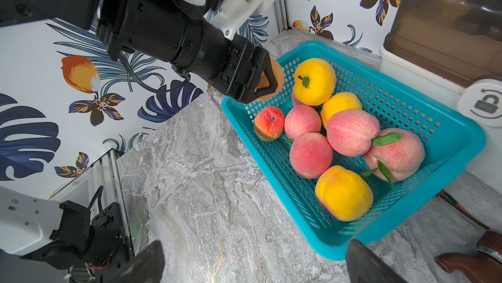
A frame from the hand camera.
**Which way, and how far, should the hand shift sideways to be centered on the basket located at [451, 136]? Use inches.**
Around 10.6 inches to the right.

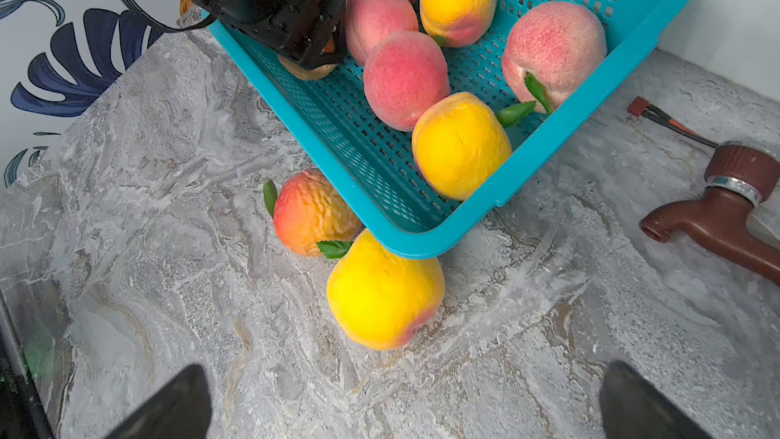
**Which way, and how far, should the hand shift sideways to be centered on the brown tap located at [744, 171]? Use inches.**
Around 8.5 inches to the right.

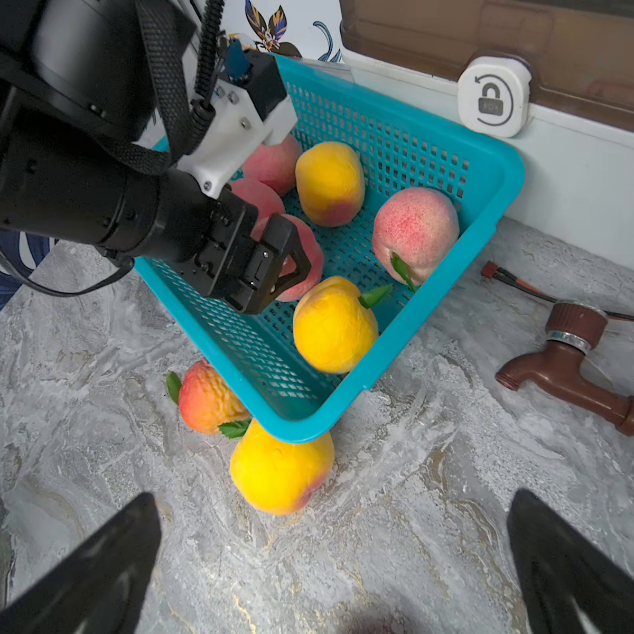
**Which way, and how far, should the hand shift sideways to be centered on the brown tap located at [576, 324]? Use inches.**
Around 7.1 inches to the right.

